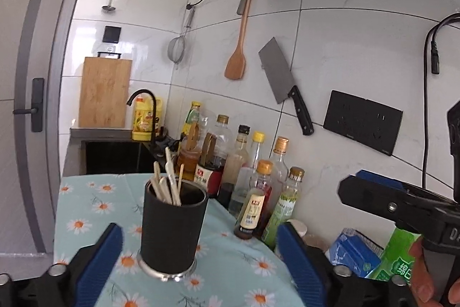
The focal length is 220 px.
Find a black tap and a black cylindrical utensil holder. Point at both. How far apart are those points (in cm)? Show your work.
Black tap: at (143, 91), depth ≈ 93.7 cm
Black cylindrical utensil holder: at (171, 228), depth ≈ 33.1 cm
Difference across the image ≈ 48.7 cm
Depth difference = 93.7 - 33.1 = 60.6 cm
Distance = √(difference across the image² + depth difference²) = √(48.7² + 60.6²) = 77.7 cm
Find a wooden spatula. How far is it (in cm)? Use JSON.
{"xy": [237, 63], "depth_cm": 66.8}
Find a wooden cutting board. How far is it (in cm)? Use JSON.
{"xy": [103, 97], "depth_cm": 100.3}
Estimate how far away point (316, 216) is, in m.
0.46
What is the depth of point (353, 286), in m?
0.06
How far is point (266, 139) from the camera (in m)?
0.59
